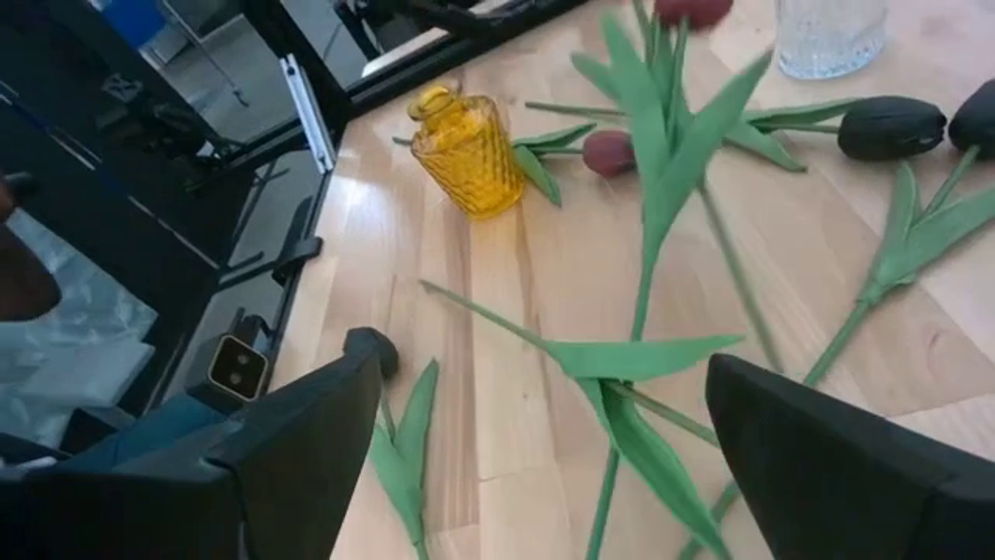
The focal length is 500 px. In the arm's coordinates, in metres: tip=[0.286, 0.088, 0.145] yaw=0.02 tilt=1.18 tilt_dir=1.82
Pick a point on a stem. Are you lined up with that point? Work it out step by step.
Stem: pixel (972, 153)
Going straight down, the gripper lands at: (701, 552)
Gap right in the image ≈ 0.179 m
Gap up in the image ≈ 0.161 m
Image right, in the arm's axes = (cos(yaw), sin(yaw)) = (cos(0.02), sin(0.02)) = (1.000, 0.020)
Image up, in the arm's axes = (-sin(yaw), cos(yaw)) = (-0.020, 1.000)
Move = gap right × image right + gap up × image up = 0.179 × (1.000, 0.020) + 0.161 × (-0.020, 1.000) = (0.176, 0.165) m
New position = tip + move = (0.286, 0.088) + (0.176, 0.165) = (0.462, 0.253) m
Length of the move = √(0.176² + 0.165²) = 0.241 m
Lined up (within 0.02 m)? 0.241 ≥ 0.02, so no
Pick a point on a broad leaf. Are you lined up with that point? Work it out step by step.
Broad leaf: pixel (530, 164)
Going straight down, the gripper lands at: (701, 552)
Gap right in the image ≈ -0.053 m
Gap up in the image ≈ 0.289 m
Image right, in the arm's axes = (cos(yaw), sin(yaw)) = (cos(0.02), sin(0.02)) = (1.000, 0.020)
Image up, in the arm's axes = (-sin(yaw), cos(yaw)) = (-0.020, 1.000)
Move = gap right × image right + gap up × image up = -0.053 × (1.000, 0.020) + 0.289 × (-0.020, 1.000) = (-0.059, 0.288) m
New position = tip + move = (0.286, 0.088) + (-0.059, 0.288) = (0.227, 0.376) m
Length of the move = √((-0.059)² + 0.288²) = 0.294 m
Lined up (within 0.02 m)? 0.294 ≥ 0.02, so no
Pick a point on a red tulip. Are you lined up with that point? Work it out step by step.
Red tulip: pixel (610, 156)
Going straight down, the gripper lands at: (701, 552)
Gap right in the image ≈ 0.009 m (measured in the arm's xy plane; from this camera angle, the point appears left of the landing spot)
Gap up in the image ≈ 0.247 m
Image right, in the arm's axes = (cos(yaw), sin(yaw)) = (cos(0.02), sin(0.02)) = (1.000, 0.020)
Image up, in the arm's axes = (-sin(yaw), cos(yaw)) = (-0.020, 1.000)
Move = gap right × image right + gap up × image up = 0.009 × (1.000, 0.020) + 0.247 × (-0.020, 1.000) = (0.004, 0.247) m
New position = tip + move = (0.286, 0.088) + (0.004, 0.247) = (0.290, 0.335) m
Length of the move = √(0.004² + 0.247²) = 0.247 m
Lined up (within 0.02 m)? 0.247 ≥ 0.02, so no
